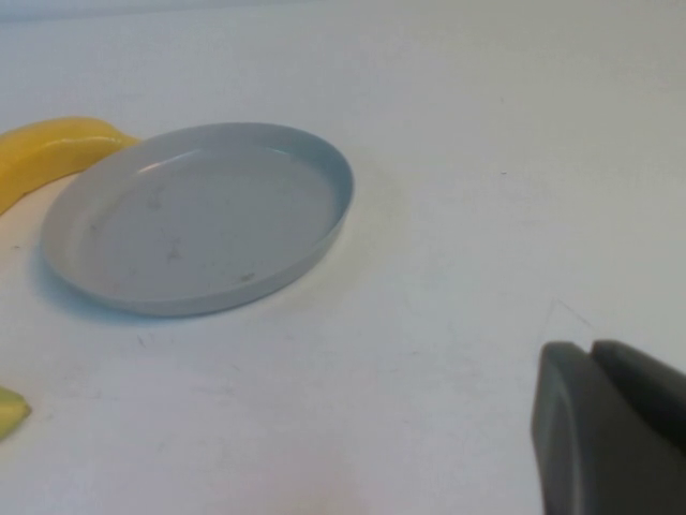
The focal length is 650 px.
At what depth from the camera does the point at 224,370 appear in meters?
0.320

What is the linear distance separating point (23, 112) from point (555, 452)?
0.595 metres

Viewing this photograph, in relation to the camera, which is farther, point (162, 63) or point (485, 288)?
point (162, 63)

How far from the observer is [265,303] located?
358 mm

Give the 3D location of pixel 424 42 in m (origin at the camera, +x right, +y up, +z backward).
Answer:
(0.083, 0.225, -0.643)

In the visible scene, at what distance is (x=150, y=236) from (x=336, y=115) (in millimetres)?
199

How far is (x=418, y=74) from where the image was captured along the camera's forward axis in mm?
583

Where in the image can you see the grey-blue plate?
[198, 215]

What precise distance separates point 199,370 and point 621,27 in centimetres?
54.5

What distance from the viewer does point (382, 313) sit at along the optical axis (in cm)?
34.4

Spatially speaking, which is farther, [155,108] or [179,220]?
[155,108]

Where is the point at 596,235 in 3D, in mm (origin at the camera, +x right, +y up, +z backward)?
(149, 21, -383)

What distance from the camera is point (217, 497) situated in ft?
0.874

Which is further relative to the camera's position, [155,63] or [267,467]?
[155,63]

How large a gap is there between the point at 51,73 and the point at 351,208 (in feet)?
1.323

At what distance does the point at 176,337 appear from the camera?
0.342 meters

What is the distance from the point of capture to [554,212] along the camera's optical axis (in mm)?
403

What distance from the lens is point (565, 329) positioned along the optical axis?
325mm
